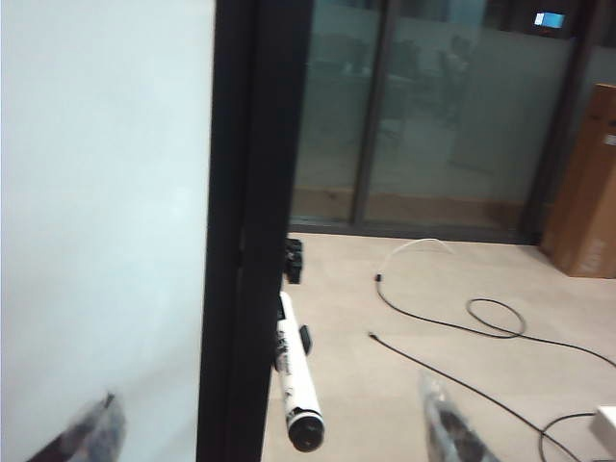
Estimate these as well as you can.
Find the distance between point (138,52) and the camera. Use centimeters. approximately 16.9 centimeters
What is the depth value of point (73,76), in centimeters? approximately 16.9 centimeters
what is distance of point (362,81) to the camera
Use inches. approximately 87.2 inches
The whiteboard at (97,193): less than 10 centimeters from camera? no
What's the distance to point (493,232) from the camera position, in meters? approximately 2.752 meters
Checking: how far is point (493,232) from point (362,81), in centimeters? approximately 128.4 centimeters
